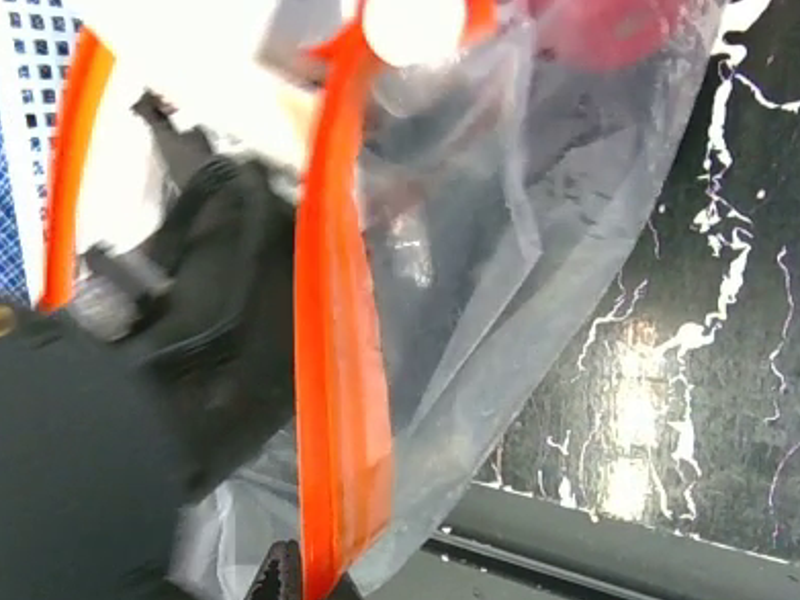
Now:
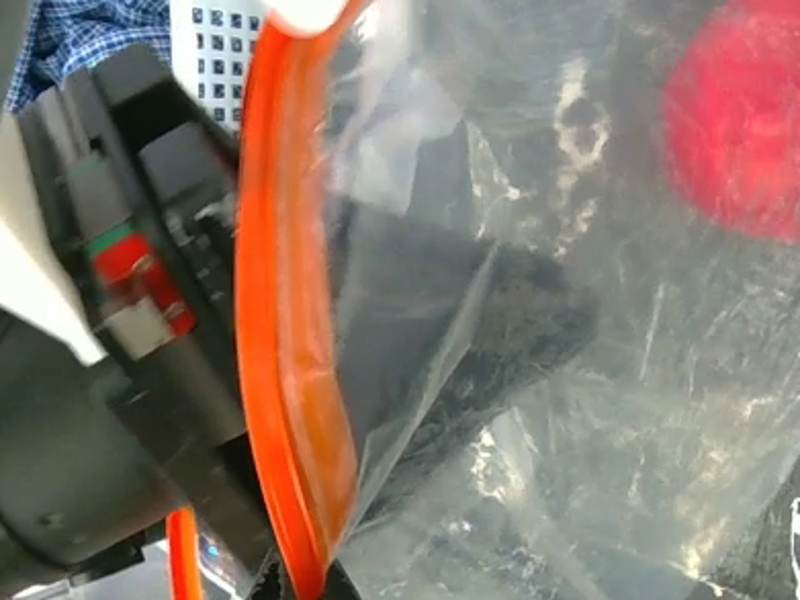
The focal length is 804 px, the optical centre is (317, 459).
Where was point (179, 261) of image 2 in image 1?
moved
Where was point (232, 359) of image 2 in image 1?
moved
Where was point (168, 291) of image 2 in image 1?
moved
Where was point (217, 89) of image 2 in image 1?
[42, 69]
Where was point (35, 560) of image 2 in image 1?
moved
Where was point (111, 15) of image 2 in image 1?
out of view
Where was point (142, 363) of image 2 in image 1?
moved
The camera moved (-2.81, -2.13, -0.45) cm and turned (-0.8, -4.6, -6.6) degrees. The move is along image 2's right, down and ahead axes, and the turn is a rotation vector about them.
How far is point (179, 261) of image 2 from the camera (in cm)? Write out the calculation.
Match in image 1: it moved, so can't triangulate
Depth: about 13.4 cm
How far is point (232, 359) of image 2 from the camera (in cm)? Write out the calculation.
Match in image 1: it moved, so can't triangulate
Depth: about 14.2 cm
